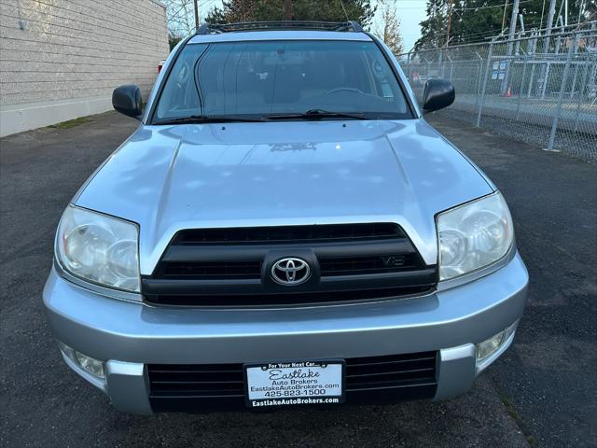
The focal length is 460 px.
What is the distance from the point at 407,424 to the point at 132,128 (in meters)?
10.6

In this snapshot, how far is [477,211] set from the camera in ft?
5.87

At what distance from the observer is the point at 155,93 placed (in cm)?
290

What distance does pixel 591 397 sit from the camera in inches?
87.5

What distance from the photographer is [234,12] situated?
37.9 meters

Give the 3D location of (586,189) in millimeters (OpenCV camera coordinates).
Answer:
(3548, -420, 5711)

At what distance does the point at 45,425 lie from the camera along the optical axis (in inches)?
82.7

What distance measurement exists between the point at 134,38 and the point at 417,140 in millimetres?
17755

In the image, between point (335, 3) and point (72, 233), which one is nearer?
point (72, 233)

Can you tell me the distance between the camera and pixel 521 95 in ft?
34.8

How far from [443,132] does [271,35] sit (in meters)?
8.14

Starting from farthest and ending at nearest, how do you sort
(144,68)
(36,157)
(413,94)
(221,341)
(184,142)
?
1. (144,68)
2. (36,157)
3. (413,94)
4. (184,142)
5. (221,341)

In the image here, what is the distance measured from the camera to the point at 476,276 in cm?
173

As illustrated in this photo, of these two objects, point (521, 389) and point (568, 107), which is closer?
point (521, 389)

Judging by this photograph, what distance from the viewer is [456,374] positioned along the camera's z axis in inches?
65.1

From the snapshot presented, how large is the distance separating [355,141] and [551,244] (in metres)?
2.72

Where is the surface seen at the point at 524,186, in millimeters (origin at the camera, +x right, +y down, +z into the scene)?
(2901, -485, 5941)

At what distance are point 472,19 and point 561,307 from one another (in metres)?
51.7

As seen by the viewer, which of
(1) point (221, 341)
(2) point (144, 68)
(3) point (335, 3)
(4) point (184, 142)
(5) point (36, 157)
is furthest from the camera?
(3) point (335, 3)

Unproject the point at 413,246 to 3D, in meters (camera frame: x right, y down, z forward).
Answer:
(0.41, 0.08, 1.63)

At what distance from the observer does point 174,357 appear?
1.53 m

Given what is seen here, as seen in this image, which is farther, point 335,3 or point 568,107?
point 335,3

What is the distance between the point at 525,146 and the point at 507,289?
800 cm
